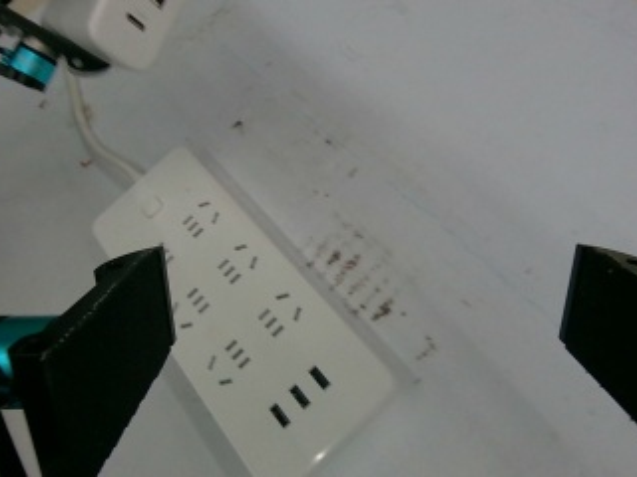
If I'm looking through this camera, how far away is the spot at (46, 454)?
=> about 0.061 meters
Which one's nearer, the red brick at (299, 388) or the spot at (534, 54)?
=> not in view
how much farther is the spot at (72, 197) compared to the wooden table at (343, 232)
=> not found
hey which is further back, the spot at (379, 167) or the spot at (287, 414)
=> the spot at (379, 167)
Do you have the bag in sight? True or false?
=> false
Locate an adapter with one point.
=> (112, 24)
